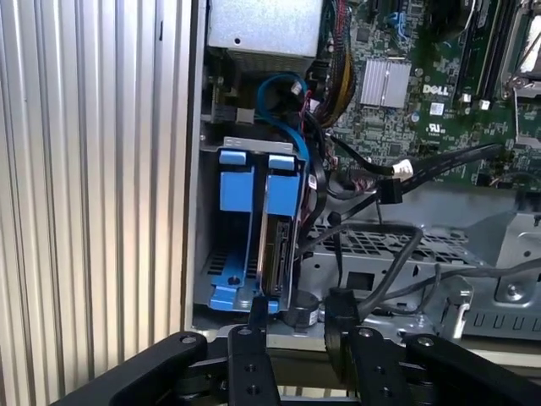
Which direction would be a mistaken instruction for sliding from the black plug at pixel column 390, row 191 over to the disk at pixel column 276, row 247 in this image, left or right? right
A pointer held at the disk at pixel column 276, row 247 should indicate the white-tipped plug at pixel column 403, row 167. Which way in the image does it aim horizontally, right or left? right
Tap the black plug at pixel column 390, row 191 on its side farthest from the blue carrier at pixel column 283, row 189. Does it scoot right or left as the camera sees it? left
